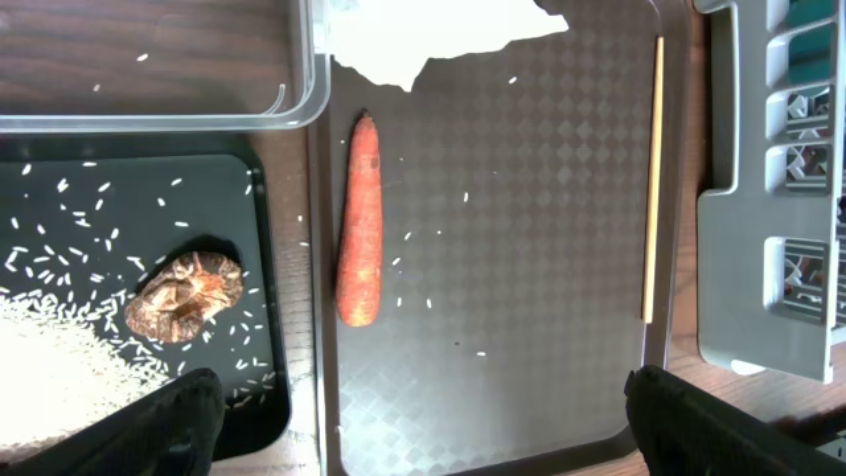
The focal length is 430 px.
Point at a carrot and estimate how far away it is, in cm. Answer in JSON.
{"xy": [357, 290], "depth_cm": 27.6}
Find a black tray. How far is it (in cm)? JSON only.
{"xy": [473, 384], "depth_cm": 33.7}
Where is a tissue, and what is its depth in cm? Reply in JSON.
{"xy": [391, 33], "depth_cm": 25.7}
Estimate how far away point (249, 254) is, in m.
0.273
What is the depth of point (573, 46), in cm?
32.8
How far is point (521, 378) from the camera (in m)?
0.350
